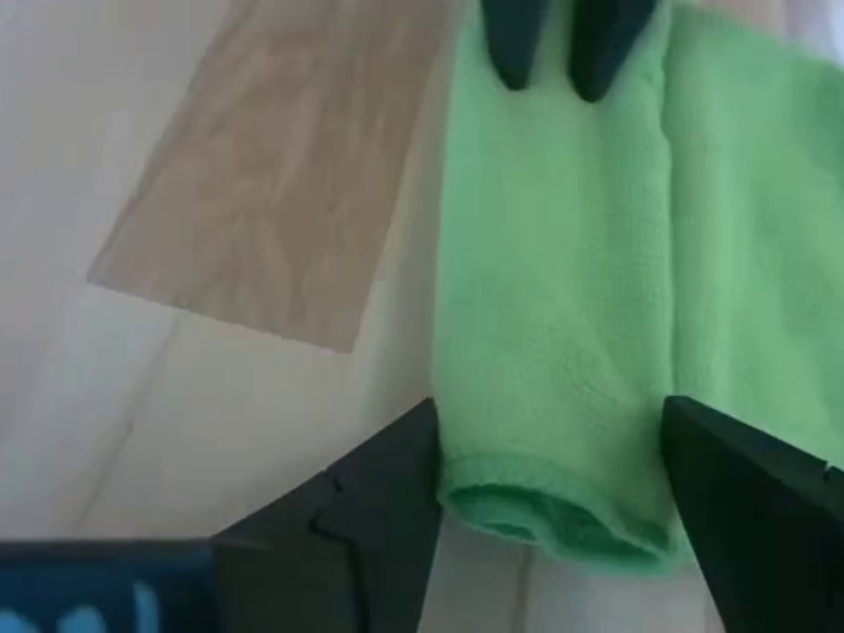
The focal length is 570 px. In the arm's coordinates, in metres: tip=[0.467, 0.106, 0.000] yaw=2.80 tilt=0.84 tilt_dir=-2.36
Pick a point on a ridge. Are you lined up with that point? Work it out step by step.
Ridge: at (552, 354)
Spot straight below the gripper: (551, 414)
Offset right in the image ≈ 0.001 m
Offset up in the image ≈ 0.013 m
Image right, in the arm's axes = (cos(yaw), sin(yaw)) = (cos(2.80), sin(2.80)) = (-0.942, 0.335)
Image up, in the arm's axes = (-sin(yaw), cos(yaw)) = (-0.335, -0.942)
Move = offset right × image right + offset up × image up = 0.001 × (-0.942, 0.335) + 0.013 × (-0.335, -0.942) = (-0.005, -0.012) m
Target = tip + move = (0.467, 0.106) + (-0.005, -0.012) = (0.462, 0.094) m
Length of the move = √((-0.005)² + (-0.012)²) = 0.013 m
Lined up (within 0.02 m)? 0.013 < 0.02, so yes
